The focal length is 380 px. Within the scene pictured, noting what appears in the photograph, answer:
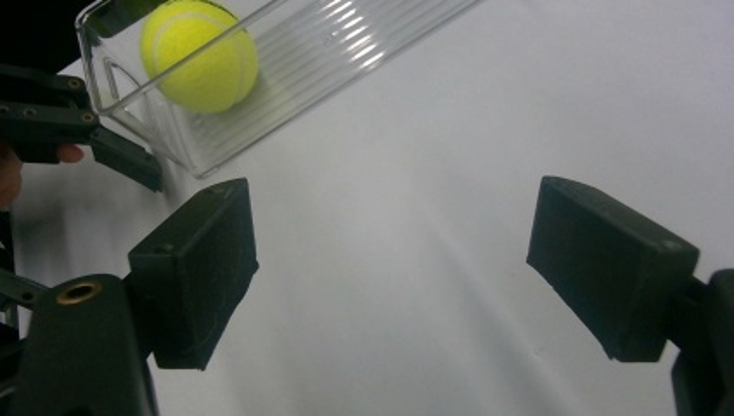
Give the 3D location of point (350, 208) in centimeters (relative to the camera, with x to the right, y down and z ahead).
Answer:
(-0.9, 0.1, 20.9)

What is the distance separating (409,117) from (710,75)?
151 millimetres

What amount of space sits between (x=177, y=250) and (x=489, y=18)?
9.56 inches

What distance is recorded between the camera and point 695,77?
187 mm

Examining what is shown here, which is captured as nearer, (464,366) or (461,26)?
(464,366)

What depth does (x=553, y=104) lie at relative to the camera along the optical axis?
0.202m

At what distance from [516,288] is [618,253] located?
10.2 centimetres

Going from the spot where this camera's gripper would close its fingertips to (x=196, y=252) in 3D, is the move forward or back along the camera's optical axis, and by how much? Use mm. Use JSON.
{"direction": "back", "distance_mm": 41}

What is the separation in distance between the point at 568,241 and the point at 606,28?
0.190 metres

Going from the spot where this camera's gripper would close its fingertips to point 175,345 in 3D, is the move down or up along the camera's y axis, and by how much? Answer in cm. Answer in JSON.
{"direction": "down", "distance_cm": 2.0}

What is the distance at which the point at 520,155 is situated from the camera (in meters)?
0.195

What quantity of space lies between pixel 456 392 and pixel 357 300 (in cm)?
6.0

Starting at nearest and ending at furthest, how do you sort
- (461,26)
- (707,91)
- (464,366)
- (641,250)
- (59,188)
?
(641,250) → (464,366) → (707,91) → (461,26) → (59,188)

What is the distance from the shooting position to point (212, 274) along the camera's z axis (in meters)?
0.078

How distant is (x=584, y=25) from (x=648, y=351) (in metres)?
0.211

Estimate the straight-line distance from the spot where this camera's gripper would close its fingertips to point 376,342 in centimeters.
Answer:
8.4

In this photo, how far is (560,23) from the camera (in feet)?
0.732

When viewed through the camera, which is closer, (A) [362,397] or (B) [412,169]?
(A) [362,397]

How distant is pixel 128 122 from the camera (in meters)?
0.204

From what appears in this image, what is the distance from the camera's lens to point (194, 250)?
7.1 centimetres

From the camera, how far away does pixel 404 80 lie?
0.237 metres

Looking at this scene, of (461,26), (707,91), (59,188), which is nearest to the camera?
(707,91)

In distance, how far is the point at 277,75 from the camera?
267 millimetres

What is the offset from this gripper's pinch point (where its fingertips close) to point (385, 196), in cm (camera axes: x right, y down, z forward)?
(0.1, -1.2, 9.4)

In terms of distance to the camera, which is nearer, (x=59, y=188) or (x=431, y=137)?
(x=431, y=137)

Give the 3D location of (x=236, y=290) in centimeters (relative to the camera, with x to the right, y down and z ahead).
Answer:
(-3.1, 2.0, 8.9)

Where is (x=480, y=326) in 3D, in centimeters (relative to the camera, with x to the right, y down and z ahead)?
(5.1, 5.3, 16.7)
